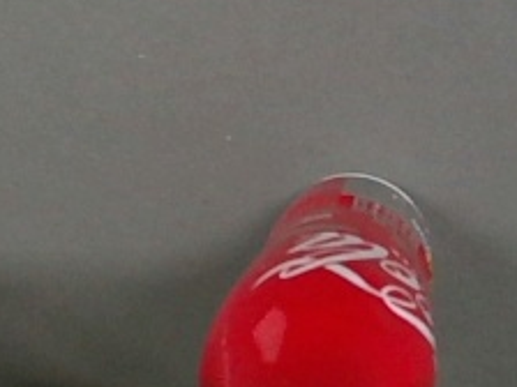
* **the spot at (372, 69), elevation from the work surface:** 0.000 m
